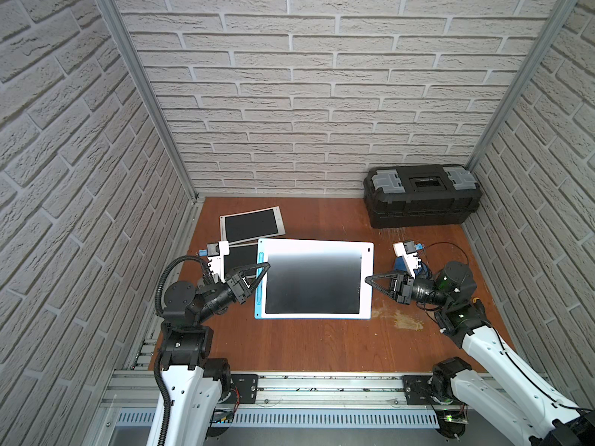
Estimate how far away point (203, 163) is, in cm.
114.0
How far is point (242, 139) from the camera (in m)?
1.055
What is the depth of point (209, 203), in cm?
120.7
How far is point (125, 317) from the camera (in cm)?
82.2
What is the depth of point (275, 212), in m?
1.166
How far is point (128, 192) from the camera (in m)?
0.824
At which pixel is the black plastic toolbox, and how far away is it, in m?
(426, 195), 1.001 m
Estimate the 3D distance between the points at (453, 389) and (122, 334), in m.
0.913
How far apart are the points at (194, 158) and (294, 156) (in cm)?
41.3
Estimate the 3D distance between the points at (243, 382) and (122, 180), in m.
0.675
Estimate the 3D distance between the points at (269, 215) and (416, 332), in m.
0.712
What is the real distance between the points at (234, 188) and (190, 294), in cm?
79.8
